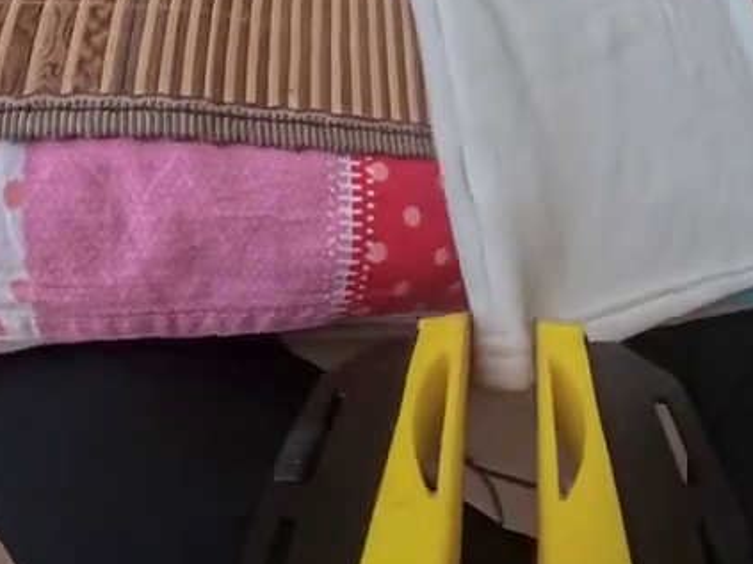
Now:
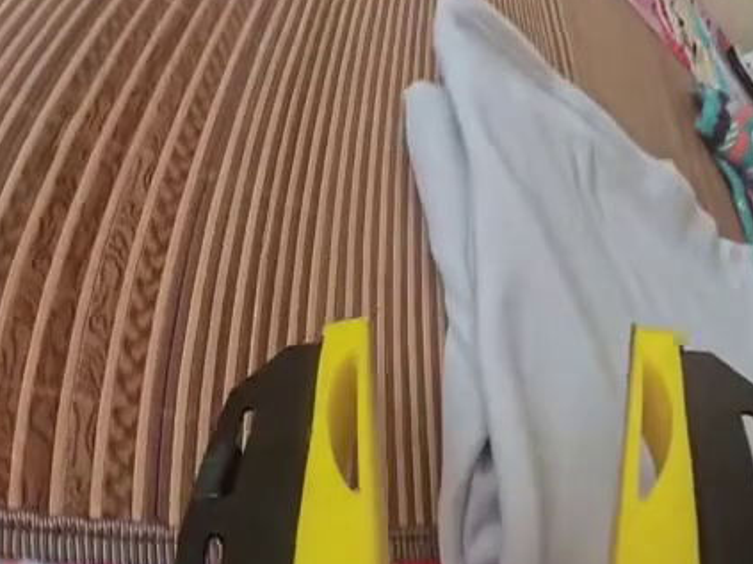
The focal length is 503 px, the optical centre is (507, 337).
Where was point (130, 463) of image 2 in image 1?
[103, 46]
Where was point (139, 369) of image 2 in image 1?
out of view
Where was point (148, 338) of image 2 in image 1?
out of view
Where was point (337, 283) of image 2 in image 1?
out of view
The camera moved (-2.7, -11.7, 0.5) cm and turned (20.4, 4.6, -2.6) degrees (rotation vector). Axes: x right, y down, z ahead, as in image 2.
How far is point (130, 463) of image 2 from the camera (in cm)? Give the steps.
Same point in image 1: (103, 46)
Lens distortion: too large to triangulate
Estimated depth ≈ 15.6 cm
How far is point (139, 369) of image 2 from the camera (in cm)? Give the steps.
Same point in image 1: out of view, so can't triangulate
Estimated depth ≈ 16.9 cm
